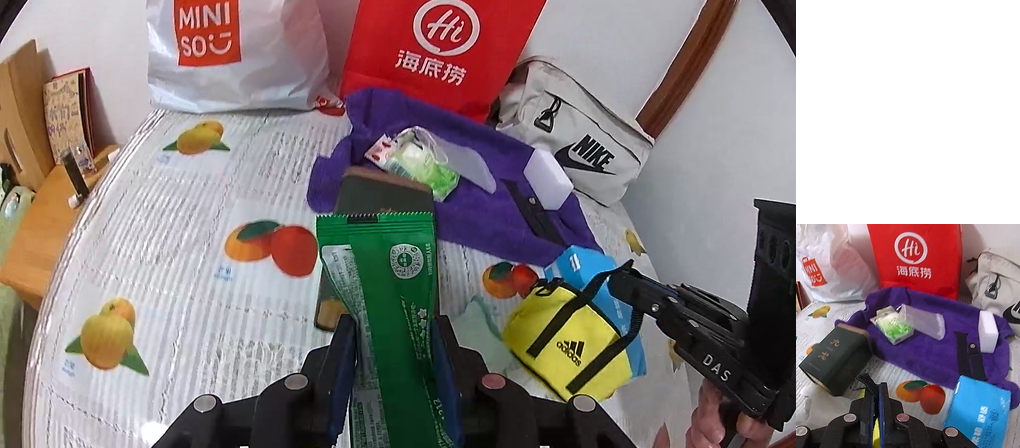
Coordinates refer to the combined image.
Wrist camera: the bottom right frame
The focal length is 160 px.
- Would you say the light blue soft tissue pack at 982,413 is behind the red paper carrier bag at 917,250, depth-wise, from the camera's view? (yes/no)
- no
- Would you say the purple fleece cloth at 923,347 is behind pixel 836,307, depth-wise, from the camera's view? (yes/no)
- no
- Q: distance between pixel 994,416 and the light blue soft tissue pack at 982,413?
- about 1.9 centimetres
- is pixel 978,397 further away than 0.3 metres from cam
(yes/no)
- no
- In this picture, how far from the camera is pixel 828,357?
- about 22.7 centimetres
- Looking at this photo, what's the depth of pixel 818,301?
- about 49.6 centimetres
